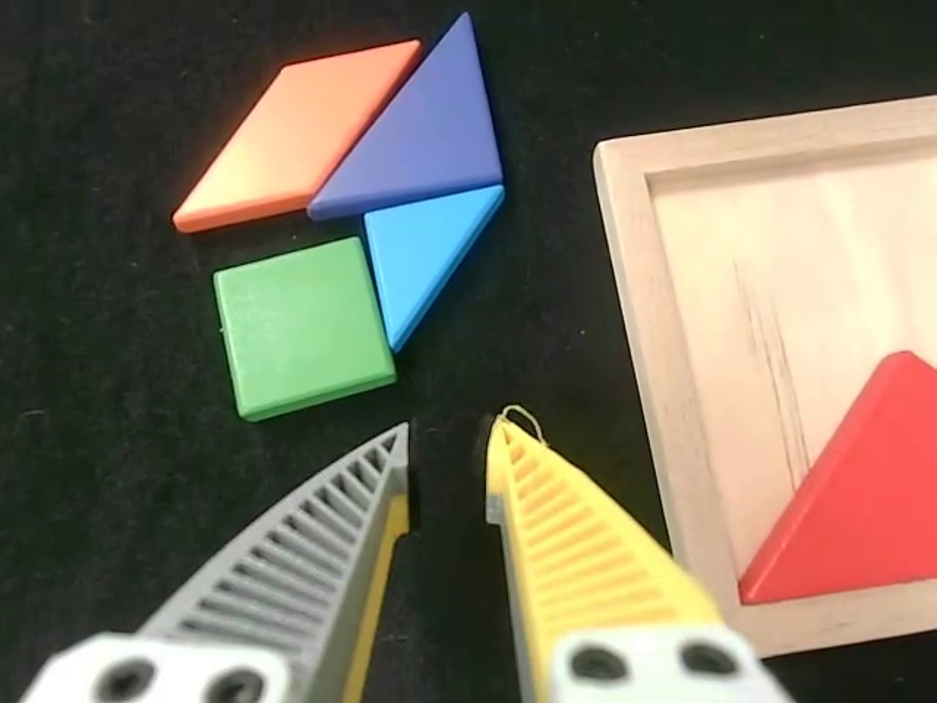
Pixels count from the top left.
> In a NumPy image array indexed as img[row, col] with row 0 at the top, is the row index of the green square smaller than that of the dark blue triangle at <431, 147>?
no
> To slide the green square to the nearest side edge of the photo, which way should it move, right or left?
left
